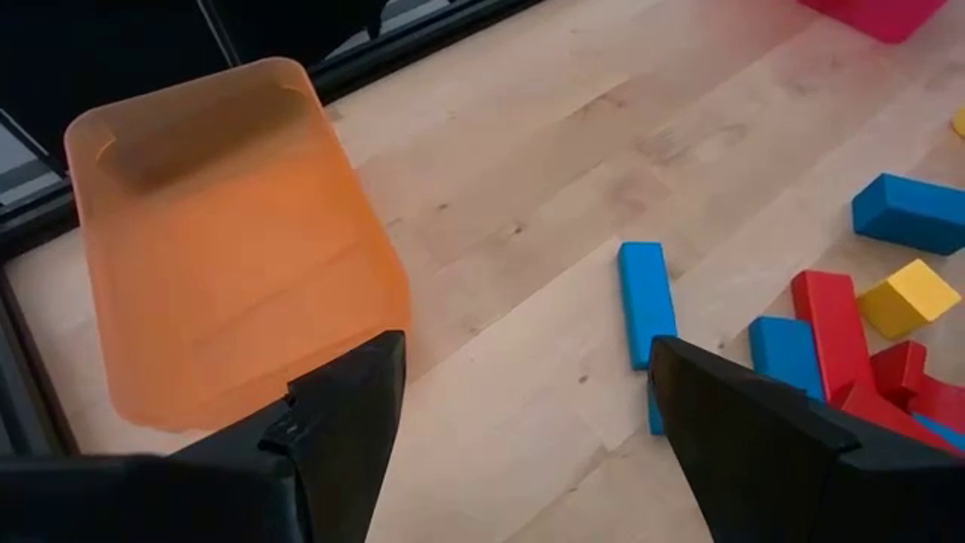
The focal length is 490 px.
Is the right half of the image free of the blue block at x=906, y=210?

no

Would it be wrong to say the red block at x=825, y=303 is in the left half of the picture?

yes

